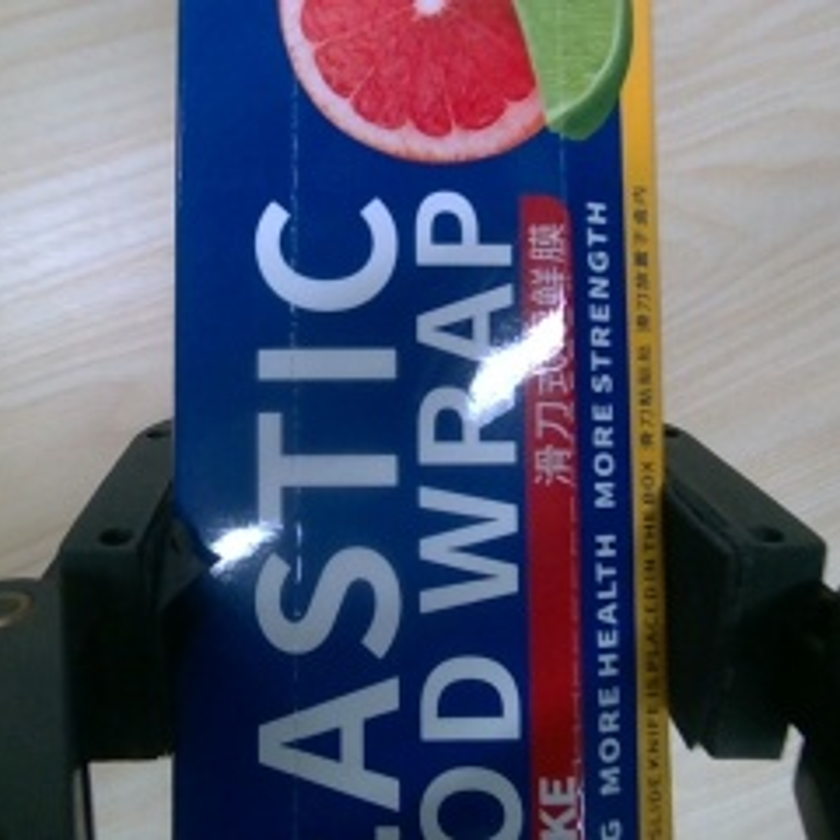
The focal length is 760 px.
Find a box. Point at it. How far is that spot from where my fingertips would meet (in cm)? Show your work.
Where the fingertips would meet: pixel (394, 470), depth ≈ 11.4 cm
Box: pixel (418, 428), depth ≈ 8.2 cm
Forward = object depth - fingertip depth = 8.2 - 11.4 = -3.2 cm
Right of the fingertips ≈ 0.0 cm
Down from the fingertips ≈ -0.7 cm
Total distance = √(forward² + right² + down²) = √((-3.2)² + 0.0² + (-0.7)²) = 3.3 cm
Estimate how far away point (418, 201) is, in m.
0.084
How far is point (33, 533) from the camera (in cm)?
21.2
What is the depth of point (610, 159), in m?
0.086
